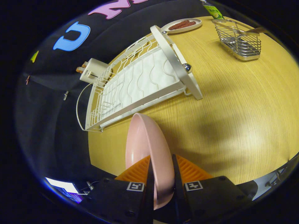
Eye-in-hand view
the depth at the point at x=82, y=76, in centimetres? 40.9cm.
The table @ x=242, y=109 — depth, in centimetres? 10.8cm.
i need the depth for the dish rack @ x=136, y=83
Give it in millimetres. 300mm.
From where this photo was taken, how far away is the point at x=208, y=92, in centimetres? 16.0cm.
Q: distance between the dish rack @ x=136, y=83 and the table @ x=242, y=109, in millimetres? 280mm.
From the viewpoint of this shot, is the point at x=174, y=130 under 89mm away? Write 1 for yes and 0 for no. 0
